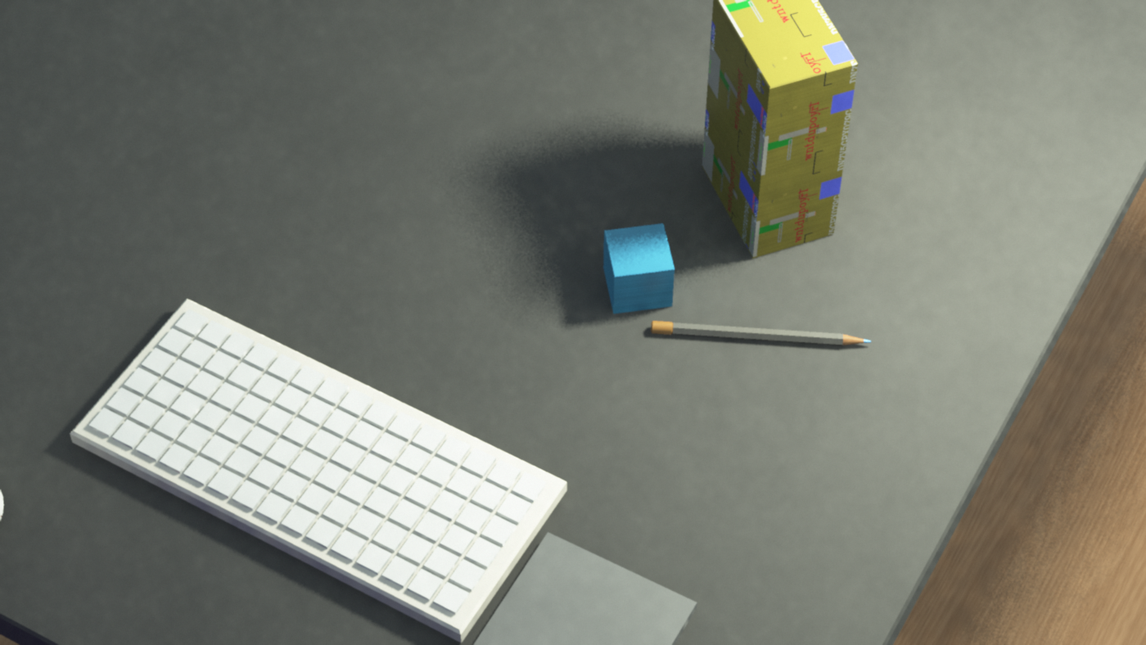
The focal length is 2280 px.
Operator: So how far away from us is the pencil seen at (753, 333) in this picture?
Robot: 5.1 feet
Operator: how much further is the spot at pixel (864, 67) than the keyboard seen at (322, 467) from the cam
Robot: 0.8 feet
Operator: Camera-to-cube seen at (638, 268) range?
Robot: 5.1 feet
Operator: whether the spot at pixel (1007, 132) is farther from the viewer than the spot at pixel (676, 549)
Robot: yes
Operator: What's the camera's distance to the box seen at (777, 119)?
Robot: 4.9 feet
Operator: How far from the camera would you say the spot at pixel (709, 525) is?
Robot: 4.8 feet
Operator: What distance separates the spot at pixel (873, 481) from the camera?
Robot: 4.9 feet
